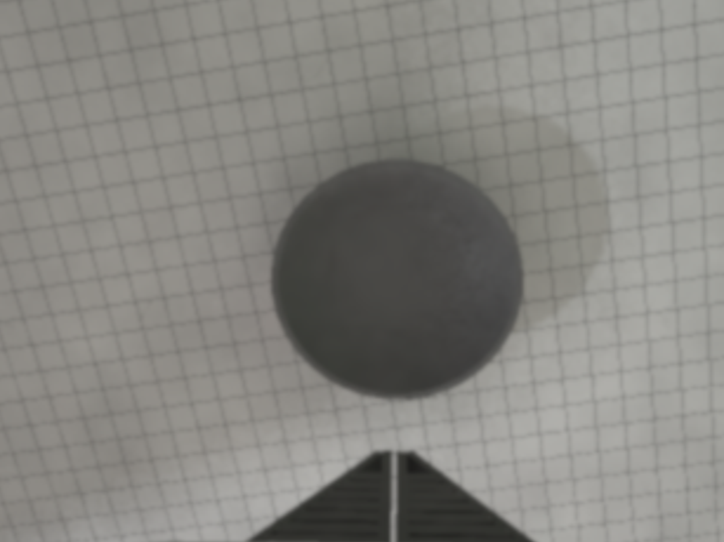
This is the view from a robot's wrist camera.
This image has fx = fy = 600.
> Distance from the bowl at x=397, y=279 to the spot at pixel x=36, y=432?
Around 198 mm.
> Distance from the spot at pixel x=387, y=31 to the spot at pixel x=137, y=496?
Around 259 mm.
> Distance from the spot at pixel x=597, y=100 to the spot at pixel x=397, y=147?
Around 88 mm.
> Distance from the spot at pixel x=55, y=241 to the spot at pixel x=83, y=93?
Around 70 mm.
